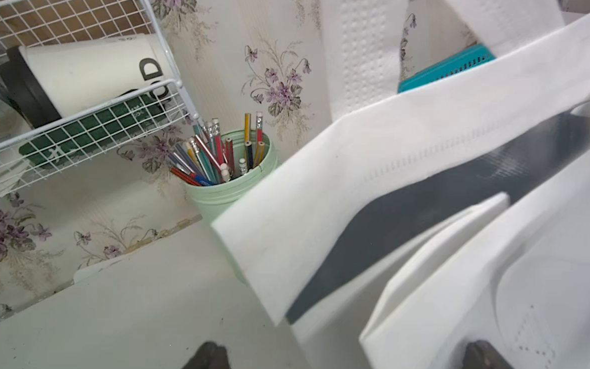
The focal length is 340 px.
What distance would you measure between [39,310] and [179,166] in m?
0.330

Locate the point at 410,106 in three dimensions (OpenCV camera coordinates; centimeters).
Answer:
(3.9, -2.4, 10.6)

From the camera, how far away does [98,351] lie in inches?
17.89

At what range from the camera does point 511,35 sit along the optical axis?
0.341 ft

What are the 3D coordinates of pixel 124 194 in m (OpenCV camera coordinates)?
(-0.257, 0.012, 0.572)

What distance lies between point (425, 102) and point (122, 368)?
450mm

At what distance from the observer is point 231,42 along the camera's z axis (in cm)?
52.7

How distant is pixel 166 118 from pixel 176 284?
0.771 ft

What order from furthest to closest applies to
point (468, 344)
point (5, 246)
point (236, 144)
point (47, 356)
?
point (5, 246), point (47, 356), point (236, 144), point (468, 344)

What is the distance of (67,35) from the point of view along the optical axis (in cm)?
35.6

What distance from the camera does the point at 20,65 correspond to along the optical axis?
0.305 m

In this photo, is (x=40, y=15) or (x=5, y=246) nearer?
(x=40, y=15)

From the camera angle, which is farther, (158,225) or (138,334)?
(158,225)

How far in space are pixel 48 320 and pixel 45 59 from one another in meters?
0.358

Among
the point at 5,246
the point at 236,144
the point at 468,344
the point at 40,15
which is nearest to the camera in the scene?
the point at 468,344

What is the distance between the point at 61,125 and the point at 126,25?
0.118m

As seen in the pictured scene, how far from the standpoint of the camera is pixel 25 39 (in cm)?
34.9

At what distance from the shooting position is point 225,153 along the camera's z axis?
424 millimetres

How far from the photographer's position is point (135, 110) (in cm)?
33.9

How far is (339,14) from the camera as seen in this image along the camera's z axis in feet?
0.297

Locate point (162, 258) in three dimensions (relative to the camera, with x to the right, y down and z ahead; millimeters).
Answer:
(-190, 100, 542)

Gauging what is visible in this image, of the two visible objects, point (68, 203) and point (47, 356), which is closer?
point (47, 356)

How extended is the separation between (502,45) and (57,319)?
1.961ft
